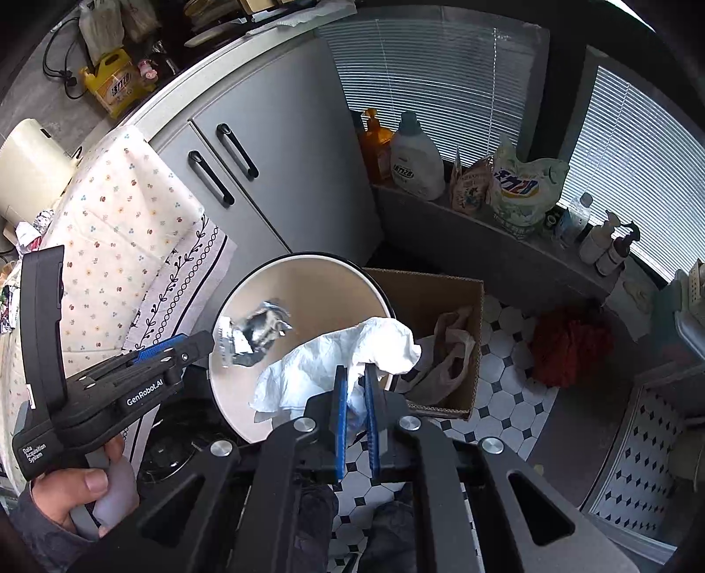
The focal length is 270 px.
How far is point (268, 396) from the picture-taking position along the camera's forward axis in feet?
0.480

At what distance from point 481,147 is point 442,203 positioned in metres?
0.200

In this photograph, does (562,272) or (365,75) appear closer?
(365,75)

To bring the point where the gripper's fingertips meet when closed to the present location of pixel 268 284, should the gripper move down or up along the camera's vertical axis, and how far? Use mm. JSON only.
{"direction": "up", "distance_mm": 61}

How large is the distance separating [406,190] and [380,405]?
2.420 ft

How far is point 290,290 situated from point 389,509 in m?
0.726

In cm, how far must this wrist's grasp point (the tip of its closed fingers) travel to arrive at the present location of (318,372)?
2.1

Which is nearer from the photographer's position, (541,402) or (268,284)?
(268,284)

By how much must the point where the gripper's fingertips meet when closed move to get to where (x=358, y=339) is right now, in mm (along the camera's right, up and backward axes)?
(2, 18, -6)

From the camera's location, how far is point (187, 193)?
0.289 meters

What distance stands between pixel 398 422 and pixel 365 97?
0.800 m

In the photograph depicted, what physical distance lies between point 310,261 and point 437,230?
59.0 cm

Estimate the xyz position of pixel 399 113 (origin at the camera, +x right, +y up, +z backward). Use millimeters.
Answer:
(130, 517, -601)

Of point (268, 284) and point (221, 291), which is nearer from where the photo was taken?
point (268, 284)

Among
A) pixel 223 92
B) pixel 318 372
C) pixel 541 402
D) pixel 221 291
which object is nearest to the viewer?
pixel 318 372

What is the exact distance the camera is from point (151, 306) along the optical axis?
0.333m

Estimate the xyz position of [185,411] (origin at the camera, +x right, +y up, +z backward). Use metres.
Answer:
(-0.380, -0.250, -0.498)

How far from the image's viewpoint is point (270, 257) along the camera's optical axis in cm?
56.0

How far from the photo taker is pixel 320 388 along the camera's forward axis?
0.135m

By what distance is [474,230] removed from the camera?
0.692 metres

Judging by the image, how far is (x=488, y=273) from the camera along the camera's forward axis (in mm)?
834

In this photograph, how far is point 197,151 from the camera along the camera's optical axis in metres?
0.297

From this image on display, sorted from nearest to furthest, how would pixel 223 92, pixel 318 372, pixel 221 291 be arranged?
pixel 318 372
pixel 223 92
pixel 221 291

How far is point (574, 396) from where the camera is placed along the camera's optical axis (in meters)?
0.714

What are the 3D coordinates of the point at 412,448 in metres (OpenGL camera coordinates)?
(0.018, -0.045, -0.072)

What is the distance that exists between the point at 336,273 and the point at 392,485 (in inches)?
32.45

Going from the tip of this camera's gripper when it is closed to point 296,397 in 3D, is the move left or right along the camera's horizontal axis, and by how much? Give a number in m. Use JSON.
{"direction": "left", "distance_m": 0.031}
